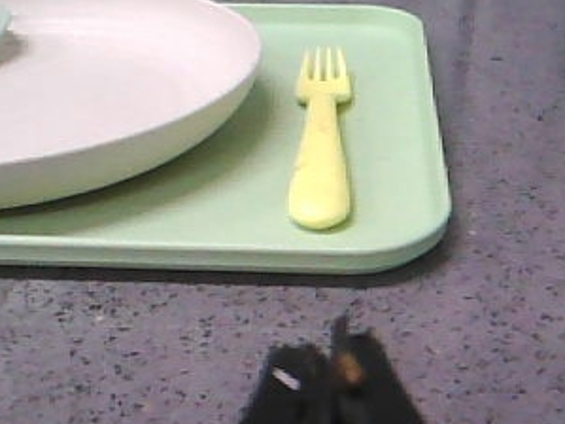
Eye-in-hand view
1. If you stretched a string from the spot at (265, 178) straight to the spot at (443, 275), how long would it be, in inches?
3.5
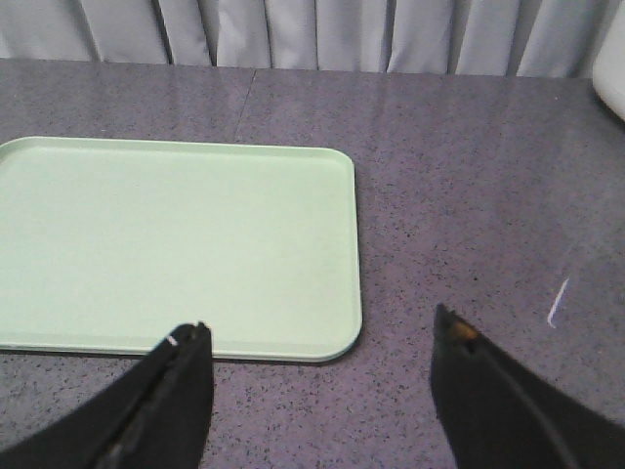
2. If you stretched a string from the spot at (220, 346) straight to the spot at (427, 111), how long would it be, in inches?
16.3
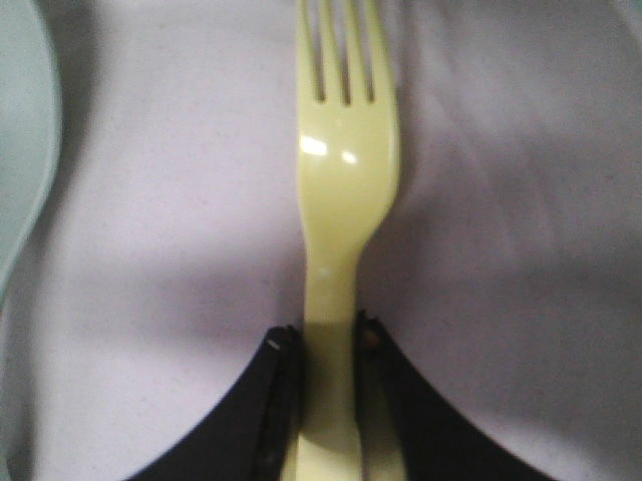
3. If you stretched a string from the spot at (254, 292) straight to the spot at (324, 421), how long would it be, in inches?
1.4
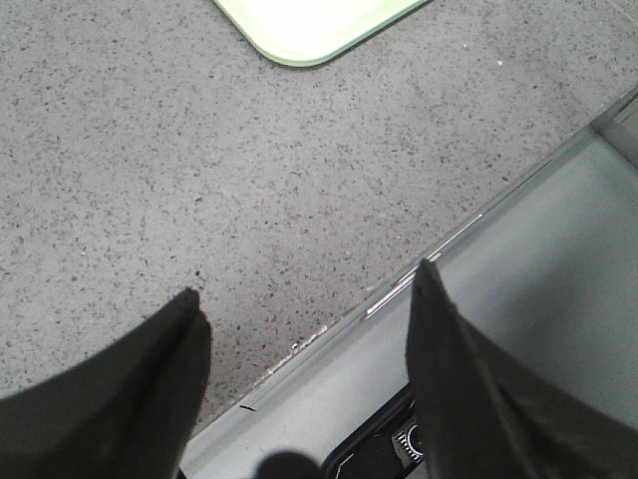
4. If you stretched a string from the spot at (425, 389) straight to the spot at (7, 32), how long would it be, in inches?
12.9
